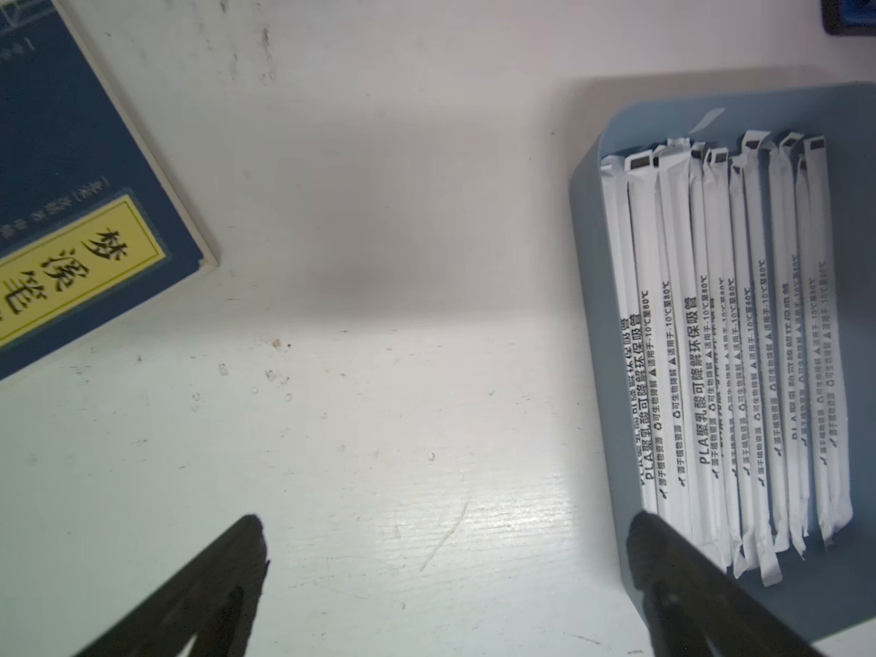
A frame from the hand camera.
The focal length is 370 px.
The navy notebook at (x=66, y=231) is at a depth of 16.1 cm.
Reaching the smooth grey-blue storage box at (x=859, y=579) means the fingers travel 23.8 cm to the right, 13.6 cm down and 6.8 cm forward.
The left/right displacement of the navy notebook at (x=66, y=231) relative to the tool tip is 17.1 cm to the left.
